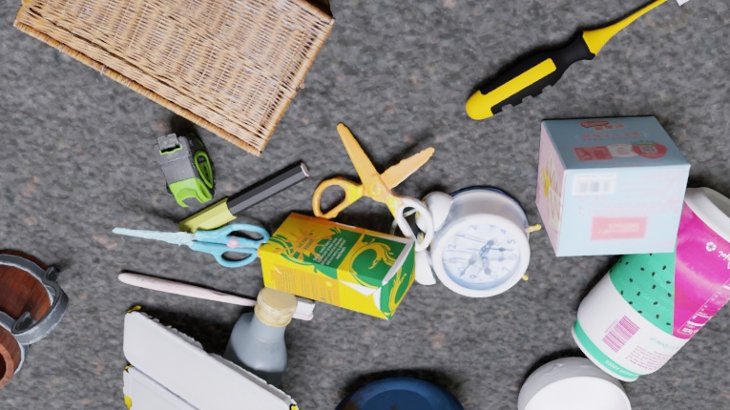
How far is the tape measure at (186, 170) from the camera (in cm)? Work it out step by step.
Edges: (167, 134), (188, 205)
Actual size parallel to the image plane ≈ 6.0 cm
Apparent size = √((188 − 167)² + (205 − 134)²) = 74 px
Focal length ≈ 880 px
Depth = focal length × actual size / apparent size = 880 × 6.0 / 74 = 71.4 cm
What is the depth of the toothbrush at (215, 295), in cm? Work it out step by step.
Edges: (118, 279), (313, 311)
Actual size parallel to the image plane ≈ 18.1 cm
Apparent size = √((313 − 118)² + (311 − 279)²) = 198 px
Depth = focal length × actual size / apparent size = 880 × 18.1 / 198 = 80.4 cm
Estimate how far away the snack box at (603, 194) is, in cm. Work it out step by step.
Edges: (537, 184), (687, 184)
Actual size parallel to the image plane ≈ 12.0 cm
Apparent size = 687 − 537 = 150 px
Depth = focal length × actual size / apparent size = 880 × 12.0 / 150 = 70.4 cm
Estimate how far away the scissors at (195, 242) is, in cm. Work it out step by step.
Edges: (114, 233), (263, 228)
Actual size parallel to the image plane ≈ 12.9 cm
Apparent size = √((263 − 114)² + (233 − 228)²) = 149 px
Depth = focal length × actual size / apparent size = 880 × 12.9 / 149 = 76.2 cm
